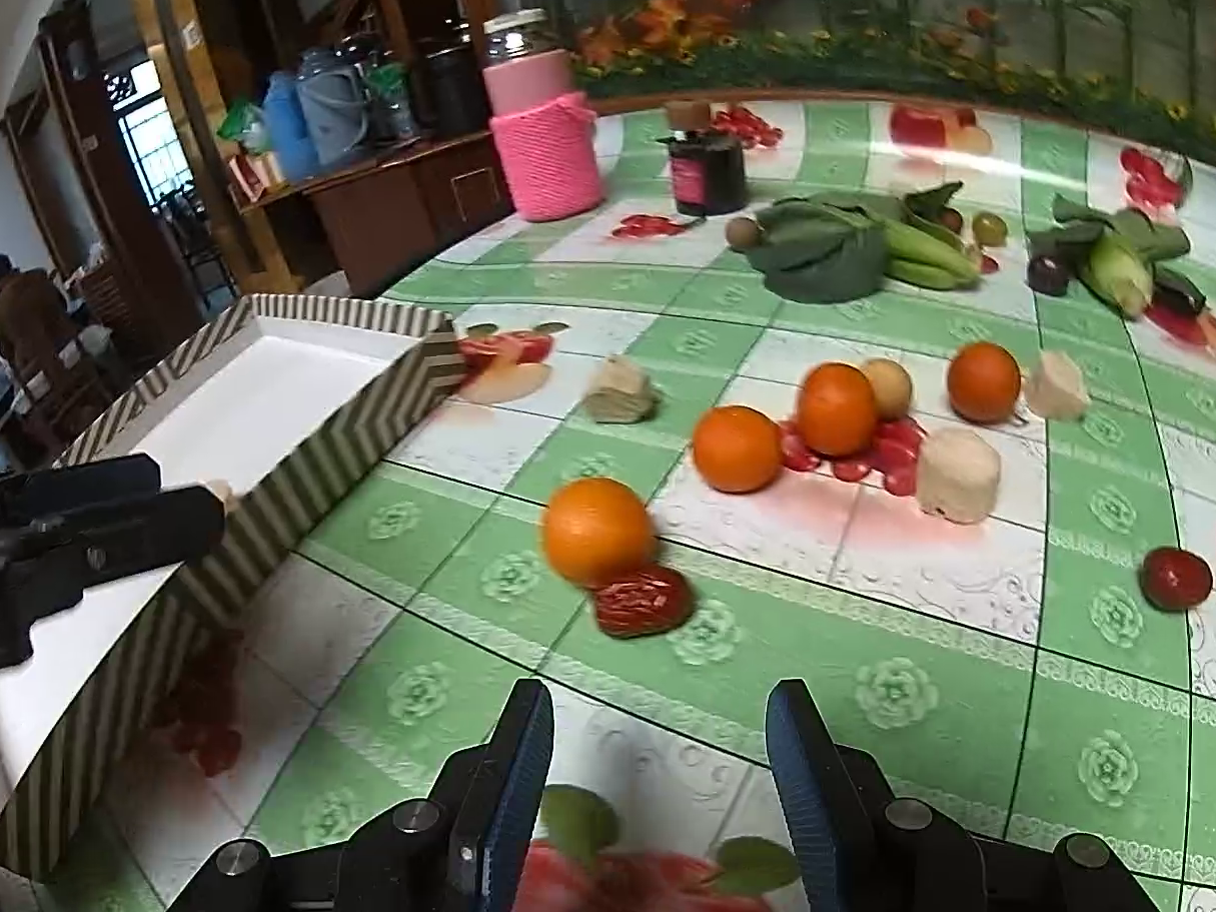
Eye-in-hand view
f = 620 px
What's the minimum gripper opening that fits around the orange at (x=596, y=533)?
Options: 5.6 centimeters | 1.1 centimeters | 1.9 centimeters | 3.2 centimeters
3.2 centimeters
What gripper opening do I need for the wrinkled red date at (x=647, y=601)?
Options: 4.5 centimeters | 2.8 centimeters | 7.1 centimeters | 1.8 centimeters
1.8 centimeters
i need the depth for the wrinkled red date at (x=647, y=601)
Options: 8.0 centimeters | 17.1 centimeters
17.1 centimeters
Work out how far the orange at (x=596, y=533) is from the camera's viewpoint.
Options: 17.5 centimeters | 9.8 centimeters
17.5 centimeters
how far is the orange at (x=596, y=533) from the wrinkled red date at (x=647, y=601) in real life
2.4 centimeters
